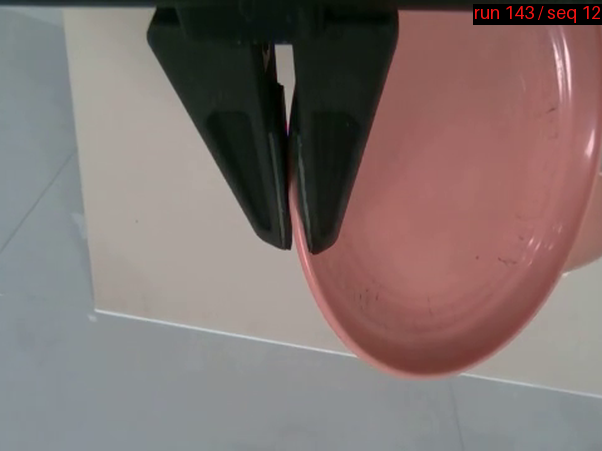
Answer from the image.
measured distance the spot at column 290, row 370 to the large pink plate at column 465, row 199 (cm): 52.6
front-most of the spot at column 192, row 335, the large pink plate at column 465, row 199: large pink plate at column 465, row 199
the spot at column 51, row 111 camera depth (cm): 82.1
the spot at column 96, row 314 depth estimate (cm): 59.8
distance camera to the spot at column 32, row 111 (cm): 80.8
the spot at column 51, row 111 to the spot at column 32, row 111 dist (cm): 3.0
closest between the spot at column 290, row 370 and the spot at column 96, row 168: spot at column 96, row 168
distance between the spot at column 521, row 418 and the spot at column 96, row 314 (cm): 71.4
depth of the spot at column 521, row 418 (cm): 69.3
